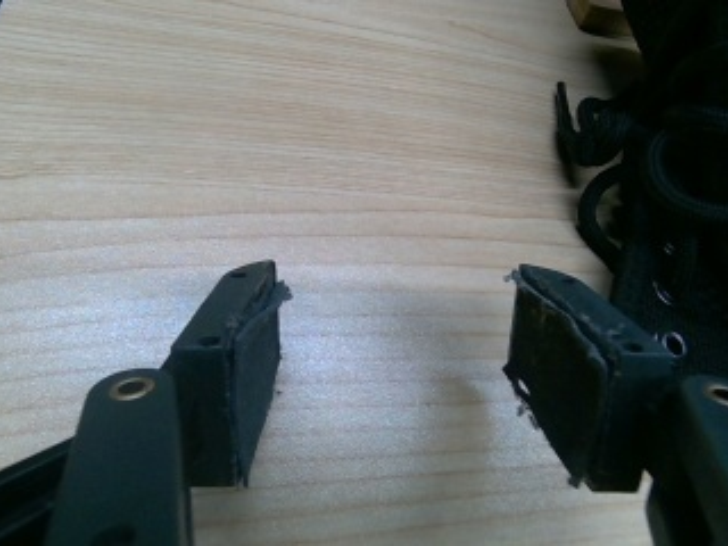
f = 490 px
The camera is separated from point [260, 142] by 0.145 metres.
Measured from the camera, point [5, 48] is 0.143 metres away.
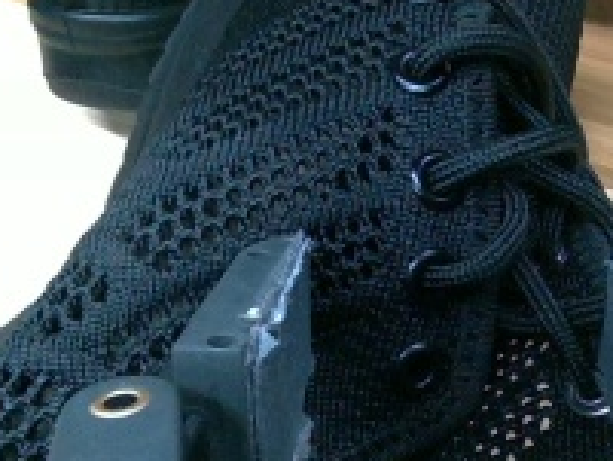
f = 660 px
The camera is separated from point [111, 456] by 0.064 metres.
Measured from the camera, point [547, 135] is 0.117 metres away.
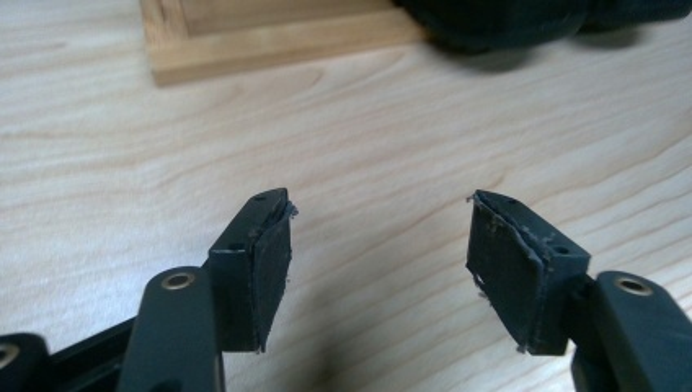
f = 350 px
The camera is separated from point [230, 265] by 0.071 metres.
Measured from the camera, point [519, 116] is 0.183 metres away.
